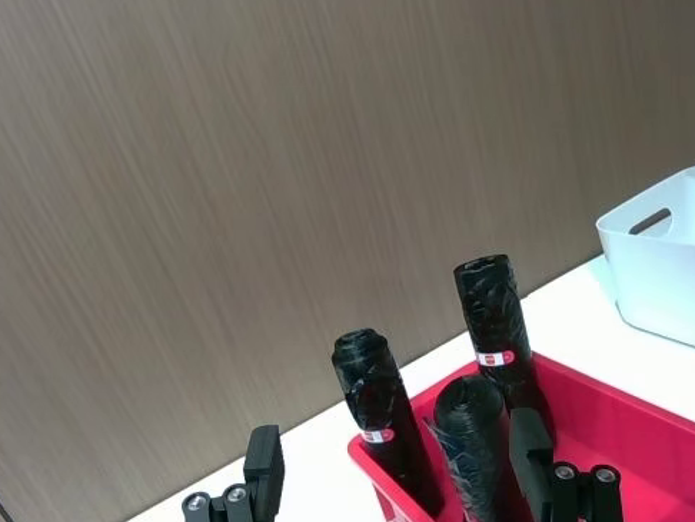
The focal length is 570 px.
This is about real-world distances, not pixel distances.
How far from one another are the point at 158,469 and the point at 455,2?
56.2cm

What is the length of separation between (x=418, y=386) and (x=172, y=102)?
37.6 cm

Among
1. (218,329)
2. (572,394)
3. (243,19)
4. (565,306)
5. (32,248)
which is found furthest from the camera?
(565,306)

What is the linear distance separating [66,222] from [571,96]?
570 millimetres

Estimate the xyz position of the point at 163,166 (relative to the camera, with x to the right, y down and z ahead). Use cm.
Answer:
(-16.2, -8.4, 50.4)

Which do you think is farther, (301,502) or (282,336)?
(282,336)

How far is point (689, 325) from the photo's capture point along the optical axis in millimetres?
499

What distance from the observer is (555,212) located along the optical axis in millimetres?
701

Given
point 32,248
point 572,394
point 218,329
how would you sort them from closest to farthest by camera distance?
point 572,394, point 32,248, point 218,329

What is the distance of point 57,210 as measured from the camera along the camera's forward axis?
47.7 cm

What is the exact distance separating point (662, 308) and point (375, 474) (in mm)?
320

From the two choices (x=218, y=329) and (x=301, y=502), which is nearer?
(x=301, y=502)

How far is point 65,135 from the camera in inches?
18.44

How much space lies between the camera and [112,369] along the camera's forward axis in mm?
519

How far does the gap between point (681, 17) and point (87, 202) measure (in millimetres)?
755

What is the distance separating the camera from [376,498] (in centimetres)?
44.2

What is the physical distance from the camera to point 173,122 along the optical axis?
1.642 ft

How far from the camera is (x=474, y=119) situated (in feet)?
2.046

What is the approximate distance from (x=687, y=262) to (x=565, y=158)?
0.255m

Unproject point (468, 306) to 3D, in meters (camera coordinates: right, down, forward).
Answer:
(0.093, 0.035, 0.432)

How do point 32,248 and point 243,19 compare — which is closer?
point 32,248

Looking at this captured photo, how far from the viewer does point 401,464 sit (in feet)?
1.342

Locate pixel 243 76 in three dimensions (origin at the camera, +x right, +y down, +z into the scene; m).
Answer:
(-0.094, -0.169, 0.516)
